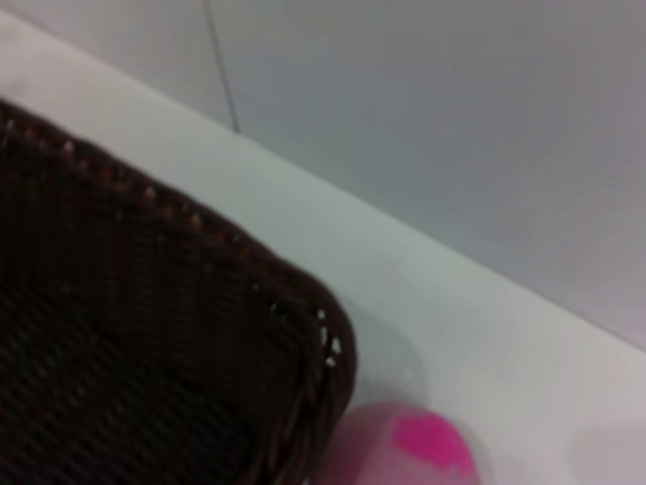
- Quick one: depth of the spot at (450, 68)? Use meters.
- 0.24 meters
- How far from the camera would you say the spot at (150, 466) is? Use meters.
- 0.26 meters
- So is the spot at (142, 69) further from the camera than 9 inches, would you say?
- Yep
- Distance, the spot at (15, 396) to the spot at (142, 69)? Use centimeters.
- 22 centimeters
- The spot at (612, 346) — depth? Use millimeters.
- 299 millimeters
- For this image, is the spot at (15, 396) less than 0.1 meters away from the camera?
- Nope
